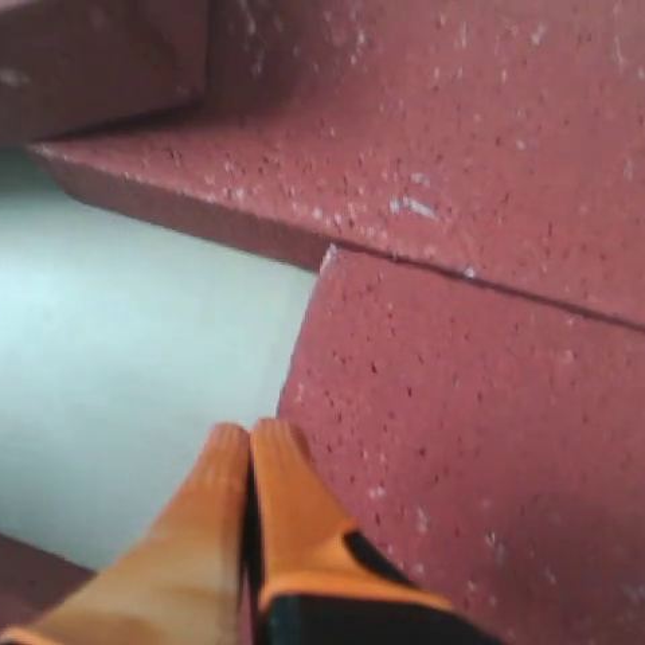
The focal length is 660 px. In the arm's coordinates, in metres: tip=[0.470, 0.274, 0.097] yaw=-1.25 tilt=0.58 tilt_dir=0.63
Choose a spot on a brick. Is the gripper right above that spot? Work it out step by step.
Brick: pixel (501, 437)
Spot straight below the gripper: (295, 453)
Error right in the picture ≈ 0.056 m
Error up in the picture ≈ 0.006 m
Picture right, in the arm's axes = (cos(yaw), sin(yaw)) = (cos(-1.25), sin(-1.25)) = (0.315, -0.949)
Picture up, in the arm's axes = (-sin(yaw), cos(yaw)) = (0.949, 0.315)
Move = error right × picture right + error up × picture up = 0.056 × (0.315, -0.949) + 0.006 × (0.949, 0.315) = (0.023, -0.051) m
Goal = tip + move = (0.470, 0.274) + (0.023, -0.051) = (0.493, 0.223) m
Distance to move = √(0.023² + (-0.051)²) = 0.056 m
Lined up (within 0.02 m)? 0.056 ≥ 0.02, so no
